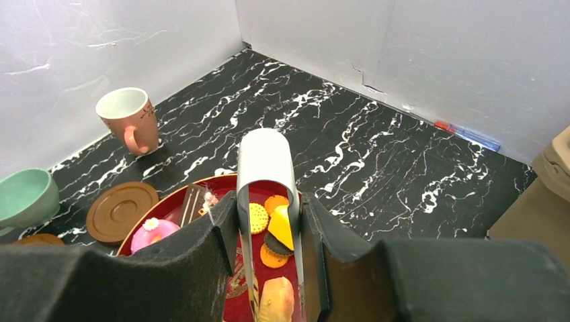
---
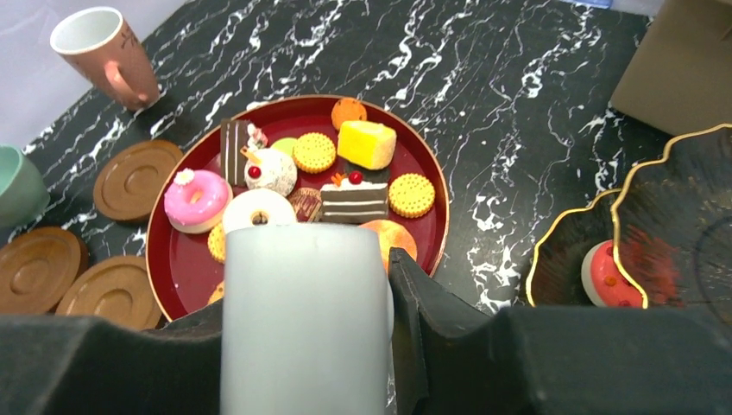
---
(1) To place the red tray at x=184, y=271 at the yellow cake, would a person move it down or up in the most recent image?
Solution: Up.
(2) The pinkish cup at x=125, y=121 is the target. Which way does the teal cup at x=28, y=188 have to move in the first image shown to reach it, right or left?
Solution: Right.
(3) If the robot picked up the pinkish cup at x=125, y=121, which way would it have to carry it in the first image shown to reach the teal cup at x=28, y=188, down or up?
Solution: Down.
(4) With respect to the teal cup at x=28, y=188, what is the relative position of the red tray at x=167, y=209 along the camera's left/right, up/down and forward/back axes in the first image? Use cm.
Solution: Right: 21.9 cm; down: 3.3 cm; back: 0.2 cm.
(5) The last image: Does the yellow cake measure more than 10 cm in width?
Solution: No.
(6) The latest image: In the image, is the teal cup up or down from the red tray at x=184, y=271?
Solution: Up.
